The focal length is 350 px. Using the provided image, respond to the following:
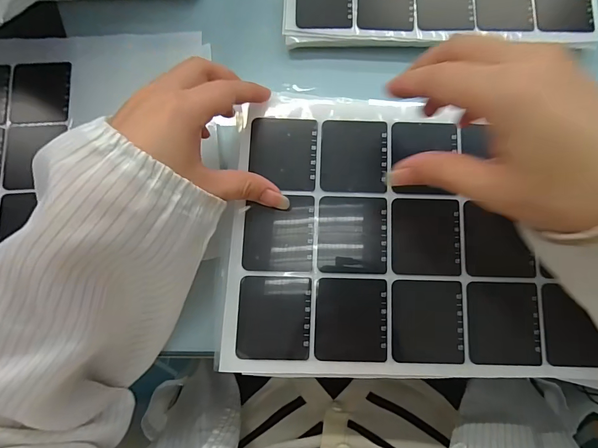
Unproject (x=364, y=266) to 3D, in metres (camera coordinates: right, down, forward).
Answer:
(0.047, 0.030, 0.247)

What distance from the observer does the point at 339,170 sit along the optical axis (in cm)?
26.2

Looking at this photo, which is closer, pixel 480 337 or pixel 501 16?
pixel 480 337

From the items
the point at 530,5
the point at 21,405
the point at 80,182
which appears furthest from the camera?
the point at 530,5

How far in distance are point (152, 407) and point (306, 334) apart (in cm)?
35.1

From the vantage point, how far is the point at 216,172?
0.229m

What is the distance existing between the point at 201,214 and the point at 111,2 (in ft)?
0.912

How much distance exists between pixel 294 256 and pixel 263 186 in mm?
53

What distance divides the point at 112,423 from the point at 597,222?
1.122 feet

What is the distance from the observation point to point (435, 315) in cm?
23.8

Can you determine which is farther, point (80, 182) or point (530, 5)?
point (530, 5)

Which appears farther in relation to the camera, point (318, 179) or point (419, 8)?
point (419, 8)

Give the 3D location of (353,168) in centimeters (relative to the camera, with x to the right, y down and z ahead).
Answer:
(4.2, -4.2, 26.1)

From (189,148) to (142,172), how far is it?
0.031 metres

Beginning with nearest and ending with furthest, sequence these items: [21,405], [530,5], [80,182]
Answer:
[80,182] → [21,405] → [530,5]

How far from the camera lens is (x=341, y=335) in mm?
242

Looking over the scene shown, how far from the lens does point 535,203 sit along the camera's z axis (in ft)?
0.457

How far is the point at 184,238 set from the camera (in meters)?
0.214

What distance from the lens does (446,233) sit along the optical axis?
0.812 ft

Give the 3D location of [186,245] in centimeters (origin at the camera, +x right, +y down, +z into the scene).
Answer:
(-6.5, 1.3, 21.7)

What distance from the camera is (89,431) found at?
0.900ft

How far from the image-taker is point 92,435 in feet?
0.907

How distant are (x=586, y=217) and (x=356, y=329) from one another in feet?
0.510
